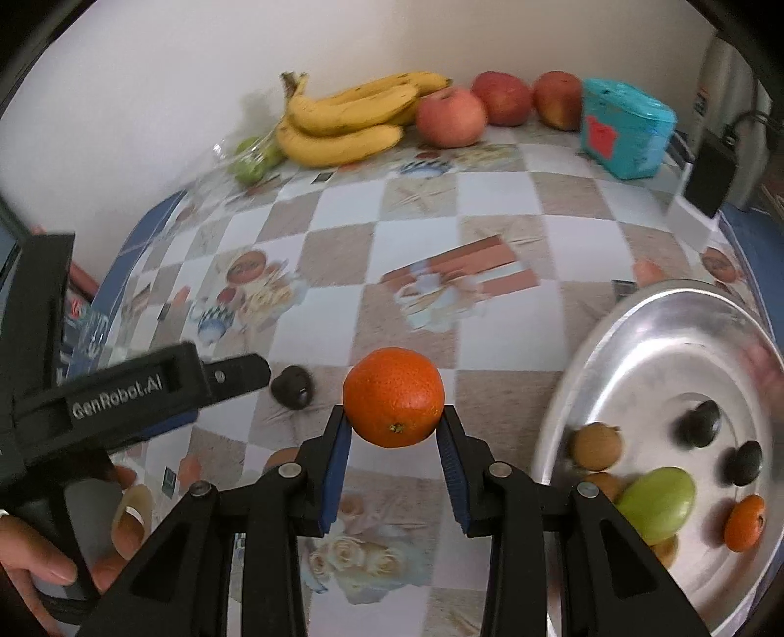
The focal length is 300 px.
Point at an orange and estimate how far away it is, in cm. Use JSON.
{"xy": [393, 392], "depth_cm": 9.9}
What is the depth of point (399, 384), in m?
0.100
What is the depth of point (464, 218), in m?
0.212
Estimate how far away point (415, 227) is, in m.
0.220
